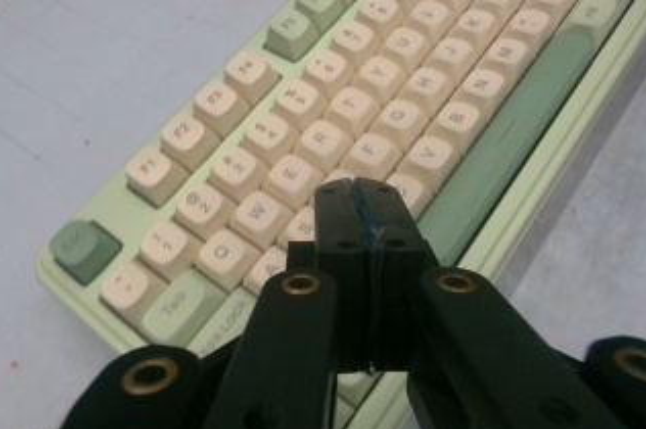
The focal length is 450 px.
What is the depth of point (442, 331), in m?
0.07
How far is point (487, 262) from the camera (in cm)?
14.7
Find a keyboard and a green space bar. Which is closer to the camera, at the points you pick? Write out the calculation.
Keyboard: at (436, 97), depth ≈ 17.0 cm
Green space bar: at (456, 213), depth ≈ 14.8 cm
Compare the depths: 14.8 < 17.0
Closer to the camera: green space bar
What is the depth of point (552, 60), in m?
0.17
